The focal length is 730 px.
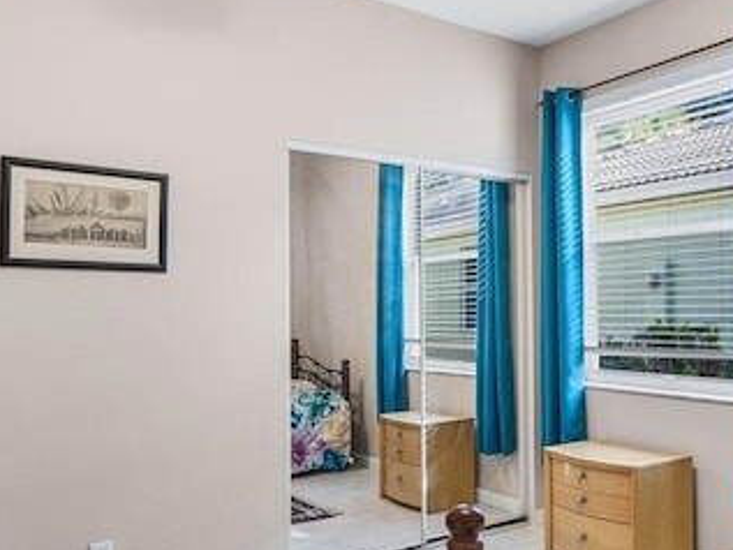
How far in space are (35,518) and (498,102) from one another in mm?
2981

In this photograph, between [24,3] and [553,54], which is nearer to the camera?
[24,3]

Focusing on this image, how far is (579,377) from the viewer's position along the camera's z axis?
3.75 meters

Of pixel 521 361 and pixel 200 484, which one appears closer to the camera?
pixel 200 484

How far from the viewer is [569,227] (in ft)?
12.5

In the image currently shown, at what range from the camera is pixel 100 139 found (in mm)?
2987

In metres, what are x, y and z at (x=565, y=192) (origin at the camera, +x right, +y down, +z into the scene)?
(1.08, -0.44, 3.82)

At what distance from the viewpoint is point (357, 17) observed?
3593 mm

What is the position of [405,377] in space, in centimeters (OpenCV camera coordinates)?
(22, 56, 387)

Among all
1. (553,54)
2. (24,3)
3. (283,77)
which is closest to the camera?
(24,3)

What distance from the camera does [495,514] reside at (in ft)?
13.5

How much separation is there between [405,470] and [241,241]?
153 centimetres

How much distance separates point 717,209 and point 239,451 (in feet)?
7.95

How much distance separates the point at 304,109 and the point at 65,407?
1.61 metres

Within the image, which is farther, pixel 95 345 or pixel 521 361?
pixel 521 361

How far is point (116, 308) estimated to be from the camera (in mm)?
2979

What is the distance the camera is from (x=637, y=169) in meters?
3.63

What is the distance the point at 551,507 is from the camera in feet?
11.2

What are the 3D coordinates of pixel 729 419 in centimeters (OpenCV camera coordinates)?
(164, 65, 306)

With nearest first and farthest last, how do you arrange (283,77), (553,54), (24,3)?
(24,3), (283,77), (553,54)

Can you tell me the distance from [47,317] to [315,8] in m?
1.80

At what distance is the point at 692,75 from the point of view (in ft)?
10.9

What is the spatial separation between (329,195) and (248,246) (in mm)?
529
